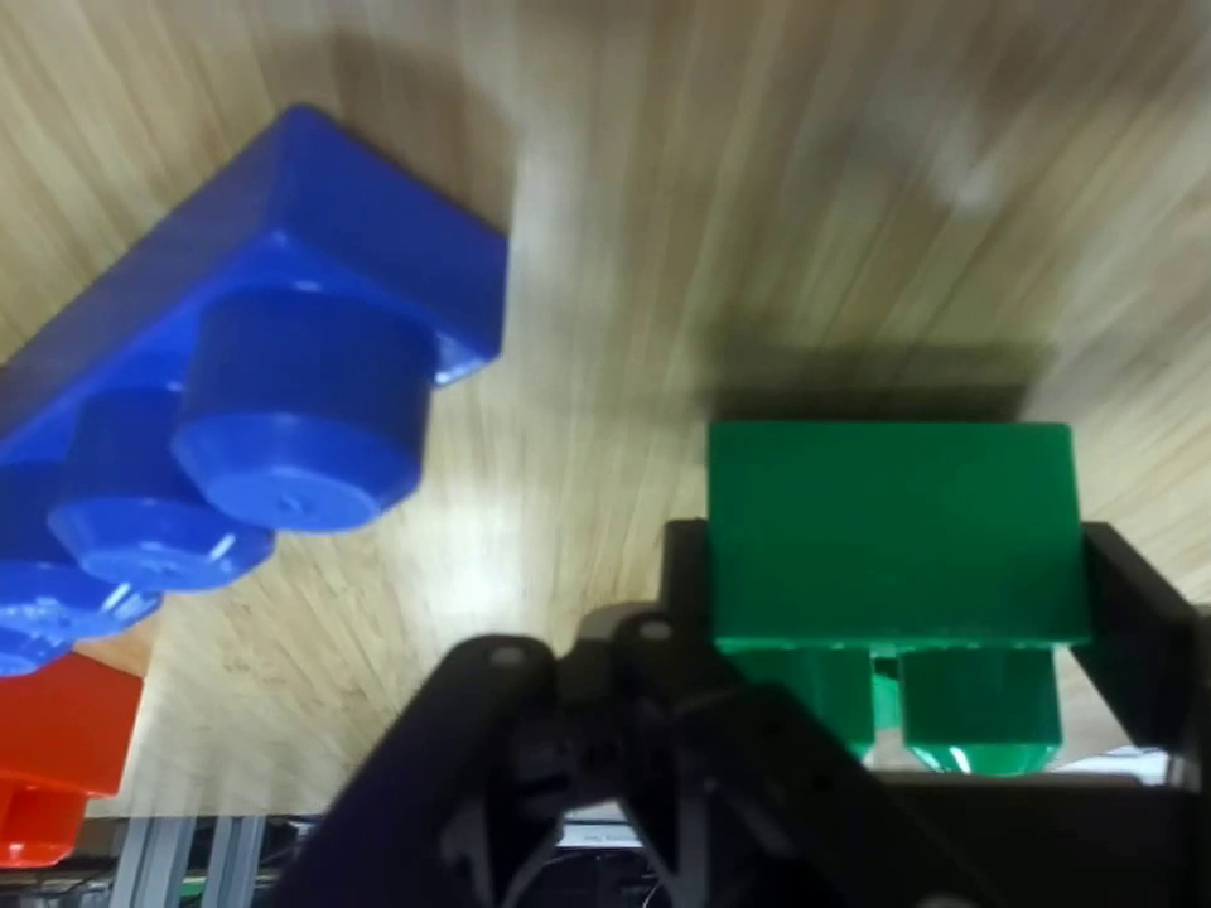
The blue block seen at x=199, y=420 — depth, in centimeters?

10.0 cm.

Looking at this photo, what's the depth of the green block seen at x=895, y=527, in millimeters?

152 mm.

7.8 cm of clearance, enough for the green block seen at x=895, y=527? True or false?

True.

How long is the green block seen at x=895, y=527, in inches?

2.4 in.

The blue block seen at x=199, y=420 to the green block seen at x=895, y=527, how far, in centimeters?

10.0 cm.

